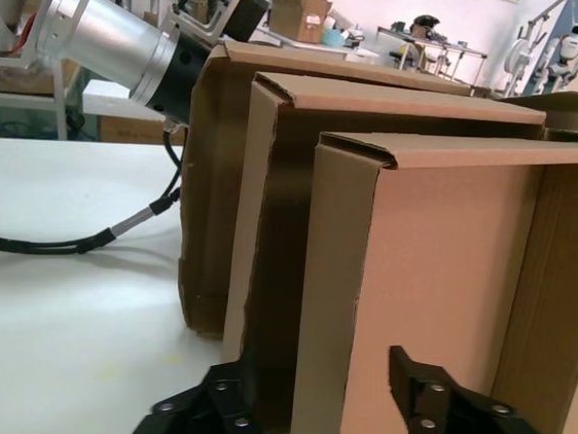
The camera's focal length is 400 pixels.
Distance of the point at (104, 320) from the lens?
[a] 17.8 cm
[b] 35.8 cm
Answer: b
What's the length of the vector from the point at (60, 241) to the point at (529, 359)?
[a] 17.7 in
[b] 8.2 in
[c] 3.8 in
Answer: a
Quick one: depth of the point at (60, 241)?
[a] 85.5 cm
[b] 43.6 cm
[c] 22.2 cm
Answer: b
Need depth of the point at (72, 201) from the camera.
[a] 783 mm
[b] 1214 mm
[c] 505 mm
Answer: c
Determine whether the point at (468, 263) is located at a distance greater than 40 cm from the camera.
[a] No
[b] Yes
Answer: a
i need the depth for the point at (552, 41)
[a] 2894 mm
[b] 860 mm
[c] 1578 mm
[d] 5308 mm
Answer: d
